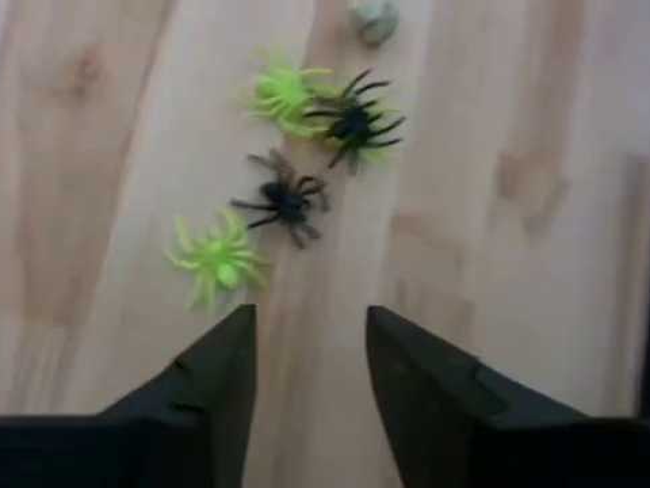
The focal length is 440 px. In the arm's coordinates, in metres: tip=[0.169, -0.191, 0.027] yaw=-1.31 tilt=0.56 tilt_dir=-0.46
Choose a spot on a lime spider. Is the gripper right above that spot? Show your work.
Lime spider: at (218, 260)
Going straight down, the gripper lands at: (267, 313)
Offset right in the image ≈ -0.015 m
Offset up in the image ≈ 0.016 m
Image right, in the arm's axes = (cos(yaw), sin(yaw)) = (cos(-1.31), sin(-1.31)) = (0.258, -0.966)
Image up, in the arm's axes = (-sin(yaw), cos(yaw)) = (0.966, 0.258)
Move = offset right × image right + offset up × image up = -0.015 × (0.258, -0.966) + 0.016 × (0.966, 0.258) = (0.012, 0.019) m
Goal = tip + move = (0.169, -0.191) + (0.012, 0.019) = (0.181, -0.172) m
Distance to move = √(0.012² + 0.019²) = 0.022 m
Lined up (within 0.02 m)? 0.022 ≥ 0.02, so no
